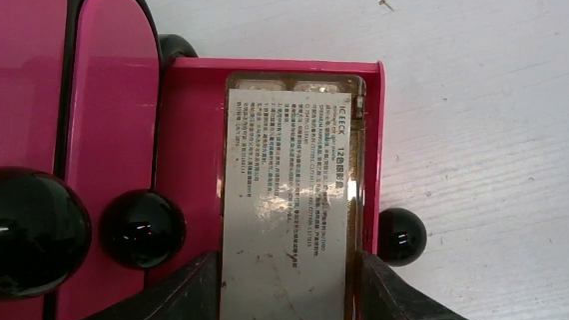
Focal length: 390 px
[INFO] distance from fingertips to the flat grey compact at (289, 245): 1.2cm
